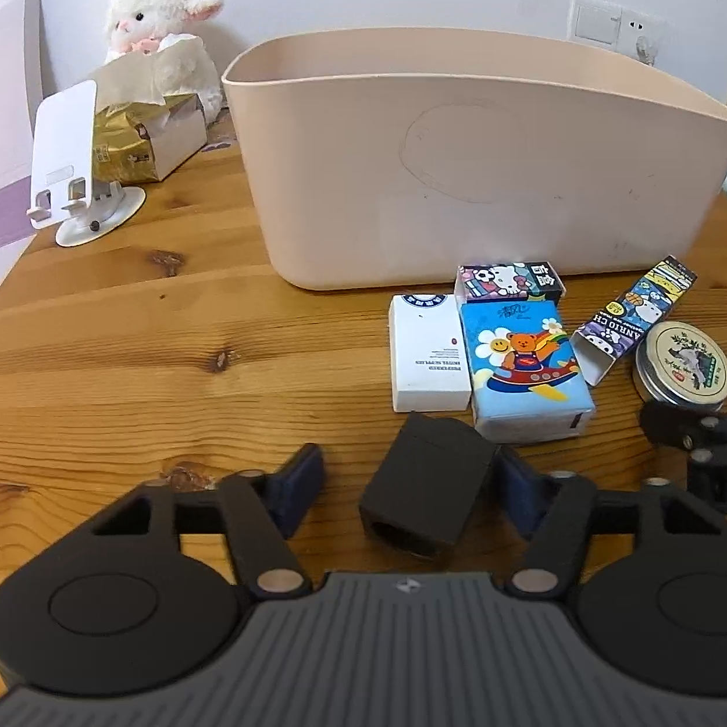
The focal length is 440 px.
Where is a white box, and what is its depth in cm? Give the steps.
Pixel: (428, 352)
Opposite edges: (390, 354), (464, 351)
Apparent span = √((464 − 390)² + (354 − 351)²) = 74 px
Actual span ≈ 3.2 cm
Depth = focal length × actual span ÷ apparent span = 440 × 3.2 ÷ 74 = 19.0 cm
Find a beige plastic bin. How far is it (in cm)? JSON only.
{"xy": [483, 174], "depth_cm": 17.2}
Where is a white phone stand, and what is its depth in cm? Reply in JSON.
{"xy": [74, 168], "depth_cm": 23.4}
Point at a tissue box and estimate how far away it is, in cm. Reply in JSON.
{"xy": [139, 140], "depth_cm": 30.3}
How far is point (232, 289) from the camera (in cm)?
23.3
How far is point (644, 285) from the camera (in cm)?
21.1
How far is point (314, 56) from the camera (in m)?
0.270
